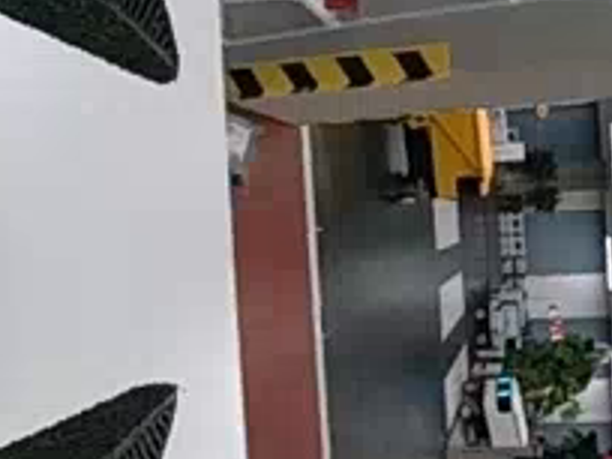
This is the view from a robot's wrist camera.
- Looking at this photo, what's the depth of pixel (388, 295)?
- 4.72 meters
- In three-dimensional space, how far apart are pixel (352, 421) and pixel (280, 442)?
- 1.02 meters
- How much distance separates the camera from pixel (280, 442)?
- 2.86 meters
